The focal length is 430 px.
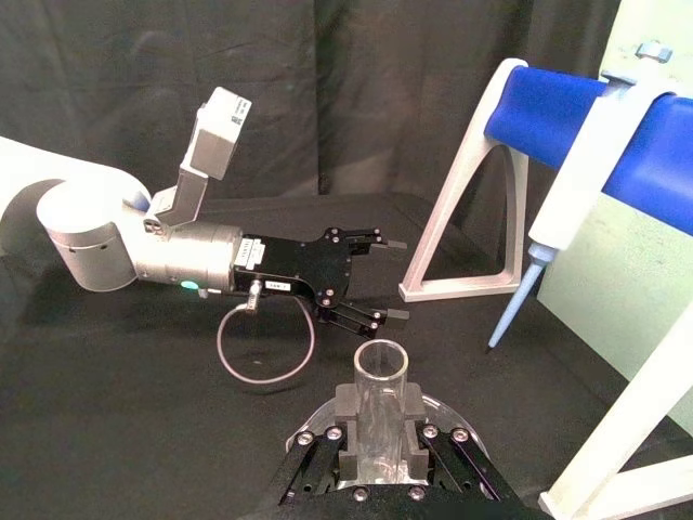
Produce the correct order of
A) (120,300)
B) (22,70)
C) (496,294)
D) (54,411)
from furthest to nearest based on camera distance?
(22,70)
(496,294)
(120,300)
(54,411)

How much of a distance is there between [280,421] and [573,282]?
2.416 feet

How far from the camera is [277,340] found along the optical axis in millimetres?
443

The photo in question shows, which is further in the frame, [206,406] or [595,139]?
[206,406]

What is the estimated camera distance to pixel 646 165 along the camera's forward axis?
0.269 m

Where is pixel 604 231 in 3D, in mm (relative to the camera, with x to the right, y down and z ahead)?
(476, -54, 778)

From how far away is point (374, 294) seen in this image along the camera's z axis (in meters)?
0.531

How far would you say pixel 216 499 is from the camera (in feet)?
0.979

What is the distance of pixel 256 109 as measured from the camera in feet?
2.267

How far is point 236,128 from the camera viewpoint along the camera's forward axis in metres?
0.255

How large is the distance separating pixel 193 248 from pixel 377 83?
1.667 ft

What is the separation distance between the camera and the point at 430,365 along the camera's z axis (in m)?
0.440

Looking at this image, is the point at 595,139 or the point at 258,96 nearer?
the point at 595,139

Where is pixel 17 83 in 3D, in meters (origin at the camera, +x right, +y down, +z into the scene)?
(-0.476, -0.257, 0.614)

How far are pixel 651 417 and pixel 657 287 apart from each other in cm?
55.6

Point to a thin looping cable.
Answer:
(219, 347)

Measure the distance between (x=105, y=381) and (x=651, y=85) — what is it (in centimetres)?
47.6

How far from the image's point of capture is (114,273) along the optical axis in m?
0.353
